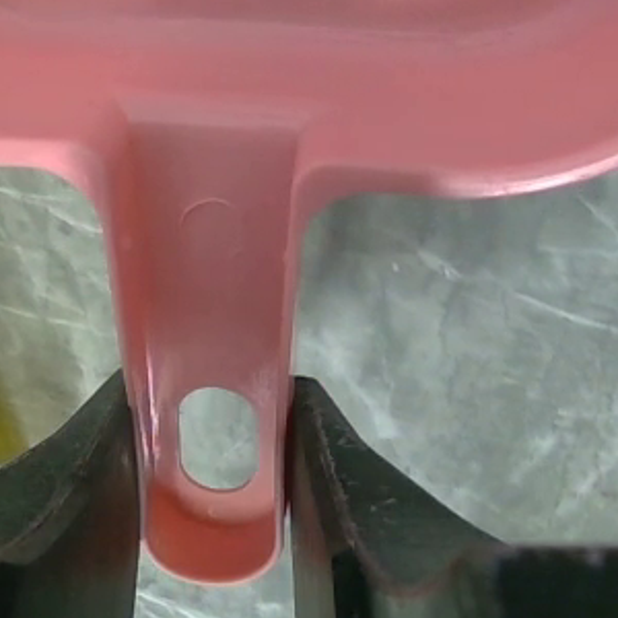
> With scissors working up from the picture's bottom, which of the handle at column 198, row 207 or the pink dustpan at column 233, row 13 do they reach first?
the handle
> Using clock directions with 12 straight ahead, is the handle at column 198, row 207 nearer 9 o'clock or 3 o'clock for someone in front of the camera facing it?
3 o'clock
